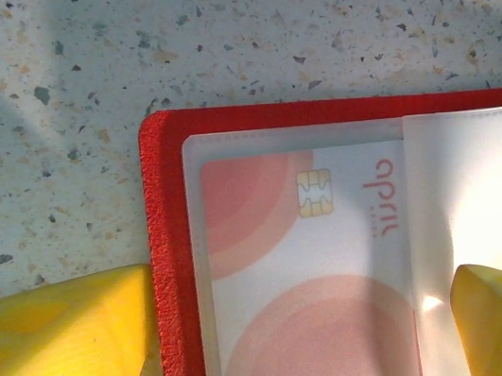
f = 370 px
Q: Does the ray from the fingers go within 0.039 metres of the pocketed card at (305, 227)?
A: Yep.
